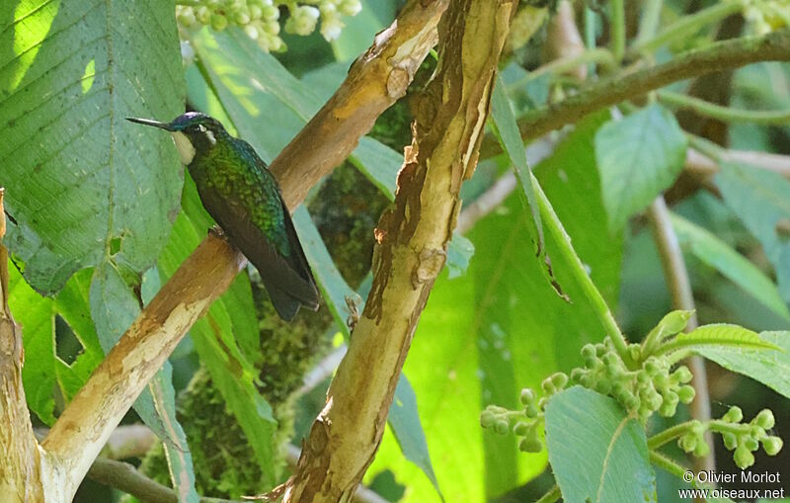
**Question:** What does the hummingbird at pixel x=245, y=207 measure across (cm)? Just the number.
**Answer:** 2.7

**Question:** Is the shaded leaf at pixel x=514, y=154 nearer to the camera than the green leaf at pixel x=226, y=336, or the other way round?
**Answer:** shaded leaf

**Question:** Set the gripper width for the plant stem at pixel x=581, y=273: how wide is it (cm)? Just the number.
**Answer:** 0.5

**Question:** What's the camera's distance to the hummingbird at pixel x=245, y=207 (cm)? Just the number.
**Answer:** 56.7

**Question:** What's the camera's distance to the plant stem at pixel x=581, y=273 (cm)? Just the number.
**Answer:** 61.2

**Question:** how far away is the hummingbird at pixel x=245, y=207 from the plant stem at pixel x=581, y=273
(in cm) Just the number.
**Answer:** 13.9

